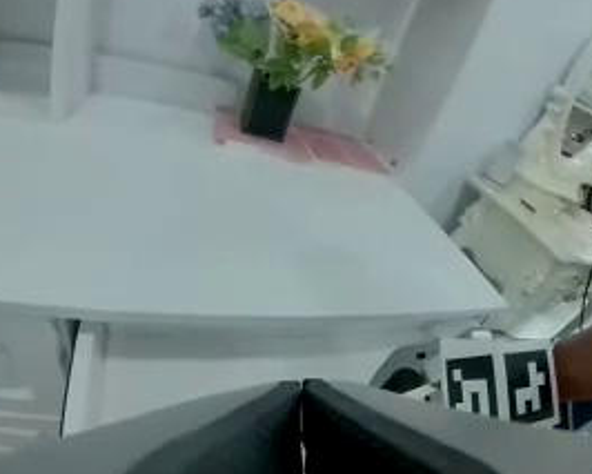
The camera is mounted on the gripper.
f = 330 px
(1) i need the depth for pixel (419, 192)
Solution: 1143 millimeters.
(2) I need to know which of the pink mat located at (319, 143) and pixel (283, 403) is farther from the camera.
Solution: The pink mat located at (319, 143).
(3) Check whether the distance from the camera to pixel (183, 437) exceeds 200 millimeters. (yes/no)
Solution: No.
